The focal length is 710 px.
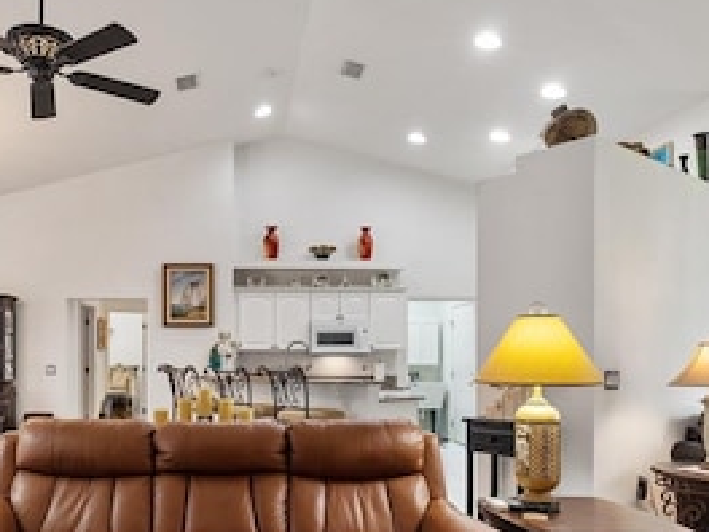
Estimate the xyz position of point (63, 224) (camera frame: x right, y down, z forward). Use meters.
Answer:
(-3.53, -0.49, 8.20)

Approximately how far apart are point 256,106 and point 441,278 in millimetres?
3197

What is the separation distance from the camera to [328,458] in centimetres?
308

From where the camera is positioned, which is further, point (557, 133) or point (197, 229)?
point (197, 229)

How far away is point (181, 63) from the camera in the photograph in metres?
6.25

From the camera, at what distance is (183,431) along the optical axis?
3011 mm

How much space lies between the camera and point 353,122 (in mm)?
8293

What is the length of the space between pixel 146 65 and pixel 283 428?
4053mm

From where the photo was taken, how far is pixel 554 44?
19.0 ft

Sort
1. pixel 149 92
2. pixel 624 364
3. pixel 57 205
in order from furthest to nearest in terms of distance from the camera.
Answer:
pixel 57 205 > pixel 624 364 > pixel 149 92

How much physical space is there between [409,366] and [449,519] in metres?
6.46

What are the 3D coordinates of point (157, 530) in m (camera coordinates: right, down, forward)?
(-0.84, 1.12, 2.79)

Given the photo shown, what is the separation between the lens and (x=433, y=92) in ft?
22.9

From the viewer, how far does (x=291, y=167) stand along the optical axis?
29.9ft

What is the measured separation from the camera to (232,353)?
817 centimetres

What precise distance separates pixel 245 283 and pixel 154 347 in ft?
4.58

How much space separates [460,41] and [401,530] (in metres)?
4.14

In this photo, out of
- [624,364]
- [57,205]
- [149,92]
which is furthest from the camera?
[57,205]

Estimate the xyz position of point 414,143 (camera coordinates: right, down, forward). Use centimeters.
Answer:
(61, -133, 851)

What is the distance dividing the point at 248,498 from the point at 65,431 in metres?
0.87

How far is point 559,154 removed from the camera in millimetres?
4985

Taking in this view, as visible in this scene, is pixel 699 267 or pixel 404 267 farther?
pixel 404 267
